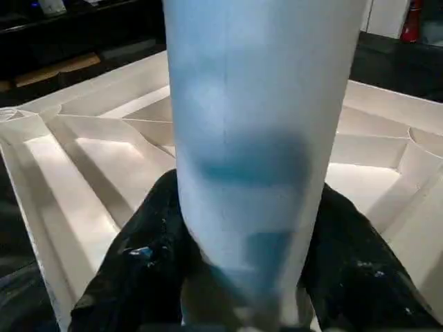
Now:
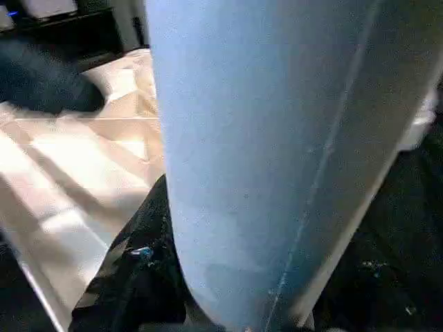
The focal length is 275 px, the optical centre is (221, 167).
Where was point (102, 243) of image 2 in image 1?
hidden
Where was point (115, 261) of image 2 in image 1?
on the gripper
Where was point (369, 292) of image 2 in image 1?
on the gripper
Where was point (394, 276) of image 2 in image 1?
on the gripper
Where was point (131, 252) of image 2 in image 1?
on the gripper
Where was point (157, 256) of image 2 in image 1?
on the gripper
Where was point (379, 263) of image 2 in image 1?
on the gripper
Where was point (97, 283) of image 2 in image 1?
on the gripper
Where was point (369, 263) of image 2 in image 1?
on the gripper
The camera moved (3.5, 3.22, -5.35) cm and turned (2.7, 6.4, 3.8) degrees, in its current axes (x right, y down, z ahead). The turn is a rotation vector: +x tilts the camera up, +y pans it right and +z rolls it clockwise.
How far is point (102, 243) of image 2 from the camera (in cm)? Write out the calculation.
Match in image 1: hidden, so can't triangulate
Depth ≈ 24.9 cm
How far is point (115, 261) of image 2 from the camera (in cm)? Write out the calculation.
Match in image 1: it moves with the camera, so can't triangulate
Depth ≈ 6.8 cm
